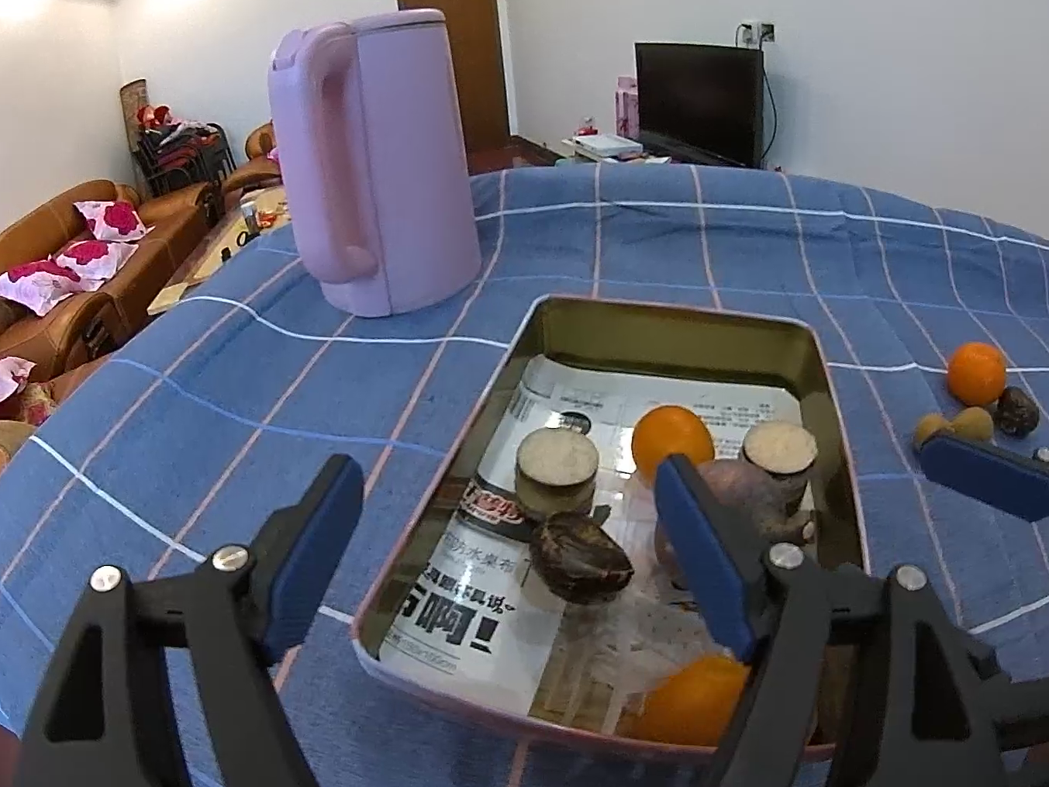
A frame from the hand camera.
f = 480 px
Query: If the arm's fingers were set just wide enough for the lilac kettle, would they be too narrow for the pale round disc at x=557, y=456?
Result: No.
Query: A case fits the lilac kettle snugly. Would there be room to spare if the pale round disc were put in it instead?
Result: Yes.
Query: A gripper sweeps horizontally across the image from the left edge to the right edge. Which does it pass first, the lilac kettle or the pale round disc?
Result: The lilac kettle.
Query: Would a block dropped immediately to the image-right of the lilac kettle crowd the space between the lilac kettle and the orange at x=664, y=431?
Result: Yes.
